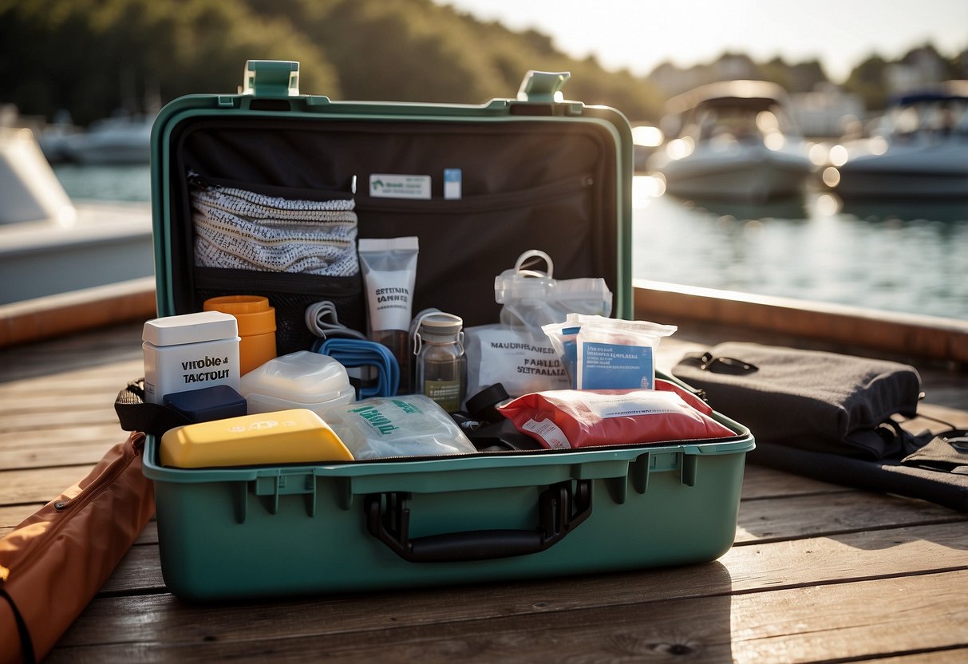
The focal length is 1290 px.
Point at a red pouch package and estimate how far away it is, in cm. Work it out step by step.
Pixel: (614, 417)
Endpoints: (499, 409), (734, 432)
Apparent span = sqrt((734 - 499)^2 + (432 - 409)^2) = 236 px
True span: about 16.7 cm
Distance = focal length * true span / apparent span = 1290 * 16.7 / 236 = 91.3 cm
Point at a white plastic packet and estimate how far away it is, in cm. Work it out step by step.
Pixel: (396, 427)
Endpoints: (324, 421), (469, 440)
Apparent span = sqrt((469 - 324)^2 + (440 - 421)^2) = 146 px
True span: about 10.4 cm
Distance = focal length * true span / apparent span = 1290 * 10.4 / 146 = 91.9 cm
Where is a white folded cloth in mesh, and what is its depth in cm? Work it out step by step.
Pixel: (273, 232)
Endpoints: (194, 221), (354, 244)
Apparent span = sqrt((354 - 194)^2 + (244 - 221)^2) = 162 px
True span: about 13.5 cm
Distance = focal length * true span / apparent span = 1290 * 13.5 / 162 = 107.5 cm
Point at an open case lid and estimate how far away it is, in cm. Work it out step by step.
Pixel: (356, 142)
Endpoints: (155, 158), (627, 200)
Apparent span = sqrt((627 - 155)^2 + (200 - 158)^2) = 474 px
True span: about 41.7 cm
Distance = focal length * true span / apparent span = 1290 * 41.7 / 474 = 113.5 cm
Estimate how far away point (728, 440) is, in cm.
90.4
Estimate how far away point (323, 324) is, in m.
1.087
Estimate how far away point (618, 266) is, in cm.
115.4
